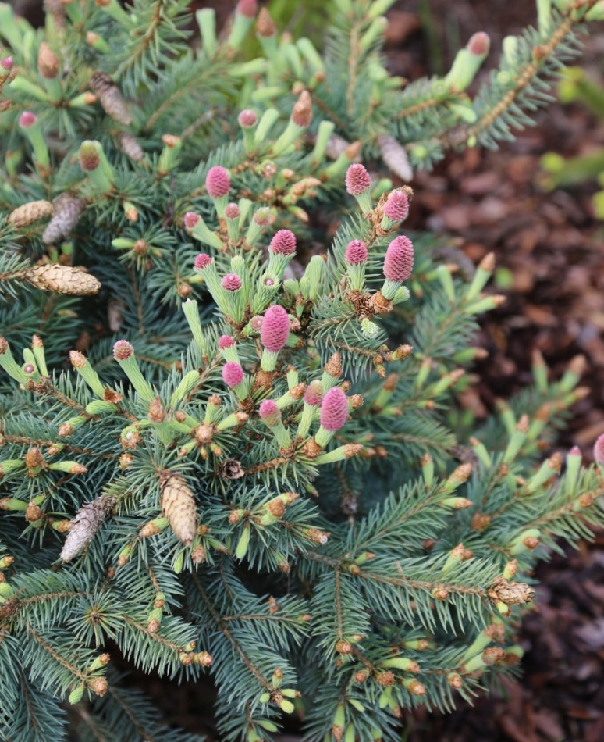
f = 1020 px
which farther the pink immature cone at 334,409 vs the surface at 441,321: The surface at 441,321
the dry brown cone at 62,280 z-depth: 65.3 centimetres
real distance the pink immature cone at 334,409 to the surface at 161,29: 35.1 centimetres
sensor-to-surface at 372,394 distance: 77.8 centimetres
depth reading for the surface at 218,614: 68.0 centimetres
